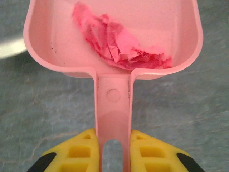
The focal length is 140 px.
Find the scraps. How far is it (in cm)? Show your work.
Pixel: (118, 46)
Edge pixels: (106, 61), (126, 30)
Size in the image = √((126 - 106)² + (61 - 30)²) = 37 px
True size ≈ 3.5 cm
Depth = focal length × true size / size in the image = 140 × 3.5 / 37 = 13.2 cm
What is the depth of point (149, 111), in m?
0.298
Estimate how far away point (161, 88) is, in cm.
31.8
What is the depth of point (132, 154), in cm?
6.4
